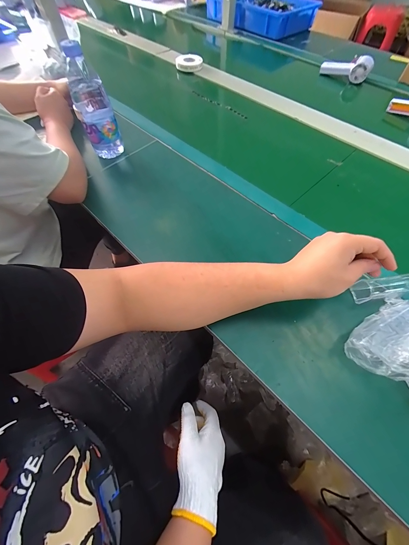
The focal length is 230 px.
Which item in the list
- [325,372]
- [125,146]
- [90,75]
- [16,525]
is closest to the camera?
[16,525]

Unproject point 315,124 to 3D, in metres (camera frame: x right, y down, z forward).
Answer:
(0.306, -0.410, 0.649)

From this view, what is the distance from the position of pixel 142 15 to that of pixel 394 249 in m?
1.961

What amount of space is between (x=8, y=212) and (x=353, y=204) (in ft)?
2.305

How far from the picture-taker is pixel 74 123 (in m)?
0.606

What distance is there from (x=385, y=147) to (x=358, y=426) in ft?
2.230

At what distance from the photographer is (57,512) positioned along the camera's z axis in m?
0.220

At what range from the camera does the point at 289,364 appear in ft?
1.099

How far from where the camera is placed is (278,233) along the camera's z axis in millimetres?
566

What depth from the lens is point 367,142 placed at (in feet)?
2.075

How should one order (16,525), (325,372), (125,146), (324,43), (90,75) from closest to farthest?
1. (16,525)
2. (325,372)
3. (90,75)
4. (125,146)
5. (324,43)

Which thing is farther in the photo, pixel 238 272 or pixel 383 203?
pixel 383 203

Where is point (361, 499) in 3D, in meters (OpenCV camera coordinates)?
(0.501, 0.721, 0.747)

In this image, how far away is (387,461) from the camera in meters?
0.277

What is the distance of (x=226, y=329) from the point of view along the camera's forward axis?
351mm

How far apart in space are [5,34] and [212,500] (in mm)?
1474

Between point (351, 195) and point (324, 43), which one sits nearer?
point (351, 195)

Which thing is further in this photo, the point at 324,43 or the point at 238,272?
the point at 324,43

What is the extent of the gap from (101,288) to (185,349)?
244mm

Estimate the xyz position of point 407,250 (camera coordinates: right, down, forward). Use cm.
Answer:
(41.4, -4.4, 47.8)

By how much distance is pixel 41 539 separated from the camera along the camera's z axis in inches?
8.05

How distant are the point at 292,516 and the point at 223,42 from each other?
1.634 metres

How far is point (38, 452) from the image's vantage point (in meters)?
0.224
